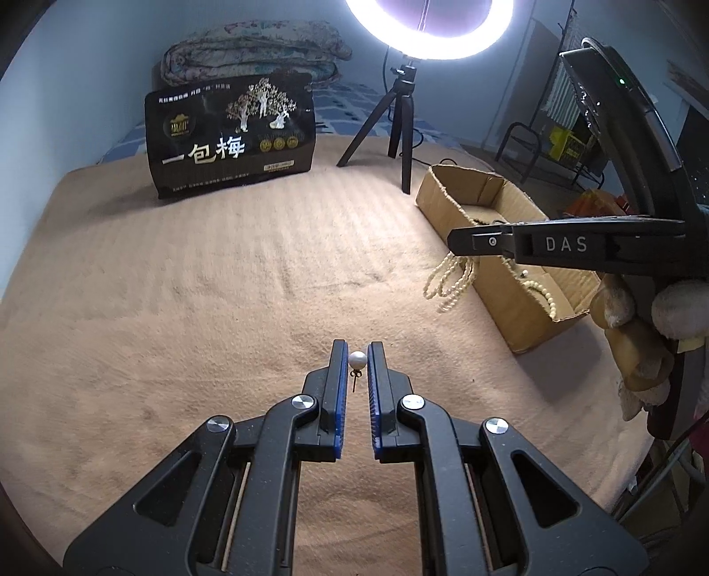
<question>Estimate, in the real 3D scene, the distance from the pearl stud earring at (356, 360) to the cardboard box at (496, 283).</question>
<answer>In the real scene, the pearl stud earring at (356, 360) and the cardboard box at (496, 283) are separated by 190 millimeters, point to point.</answer>
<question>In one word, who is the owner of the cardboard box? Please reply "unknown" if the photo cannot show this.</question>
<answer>Unknown</answer>
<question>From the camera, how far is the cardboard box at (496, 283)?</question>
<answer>From the lens, the cardboard box at (496, 283) is about 246 millimeters away.</answer>
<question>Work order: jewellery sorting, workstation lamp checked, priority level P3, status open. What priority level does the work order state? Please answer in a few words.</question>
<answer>Priority level P3</answer>
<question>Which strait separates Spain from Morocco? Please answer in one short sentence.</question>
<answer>The Strait of Gibraltar separates Spain from Morocco.</answer>
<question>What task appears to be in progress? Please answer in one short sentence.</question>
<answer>A gripper appears to be picking up or holding a small item with a white, pearl-like bead.</answer>
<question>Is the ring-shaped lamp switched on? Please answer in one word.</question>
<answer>Yes</answer>
